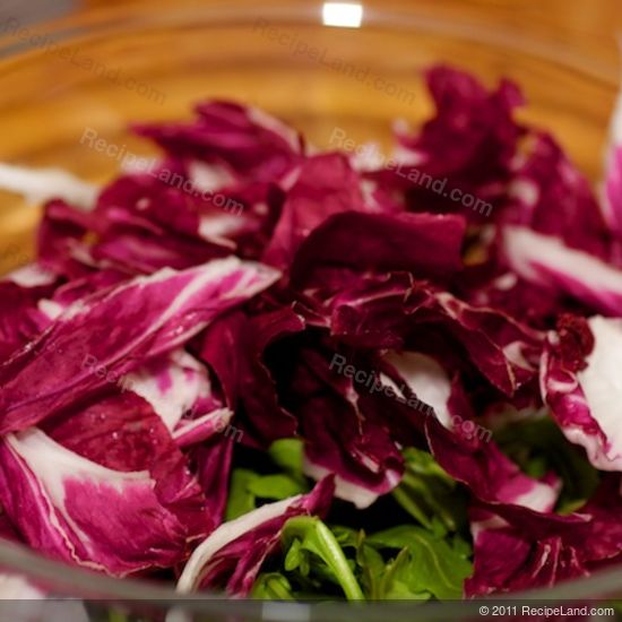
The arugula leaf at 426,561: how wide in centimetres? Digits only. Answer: 2.8
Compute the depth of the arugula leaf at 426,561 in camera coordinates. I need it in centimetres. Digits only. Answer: 44.2
